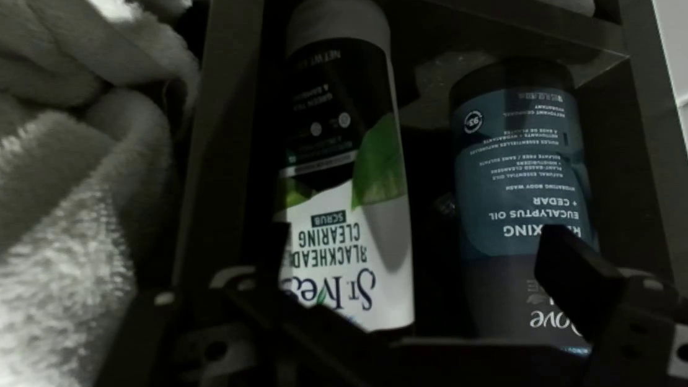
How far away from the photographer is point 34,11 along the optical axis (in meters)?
0.155

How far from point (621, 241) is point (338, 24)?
0.168m

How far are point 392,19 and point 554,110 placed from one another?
0.089 m

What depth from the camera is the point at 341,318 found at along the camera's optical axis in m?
0.095

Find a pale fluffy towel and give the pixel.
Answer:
(48, 205)

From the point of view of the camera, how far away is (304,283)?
0.170 metres

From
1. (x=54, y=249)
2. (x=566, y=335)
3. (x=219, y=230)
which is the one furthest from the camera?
(x=566, y=335)

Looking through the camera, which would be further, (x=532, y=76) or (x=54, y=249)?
(x=532, y=76)

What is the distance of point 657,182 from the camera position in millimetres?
212

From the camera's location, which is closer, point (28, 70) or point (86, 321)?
point (86, 321)

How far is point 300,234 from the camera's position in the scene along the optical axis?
175 millimetres

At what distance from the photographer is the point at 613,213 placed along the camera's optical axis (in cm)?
22.8

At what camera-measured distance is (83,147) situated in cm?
13.2

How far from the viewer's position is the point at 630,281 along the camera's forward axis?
4.78 inches

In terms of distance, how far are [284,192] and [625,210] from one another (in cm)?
16.5

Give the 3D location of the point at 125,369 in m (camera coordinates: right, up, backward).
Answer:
(-0.041, -0.033, -0.085)

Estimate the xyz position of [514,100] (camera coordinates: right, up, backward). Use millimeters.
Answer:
(82, 45, -220)

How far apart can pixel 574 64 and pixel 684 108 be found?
5.3 centimetres
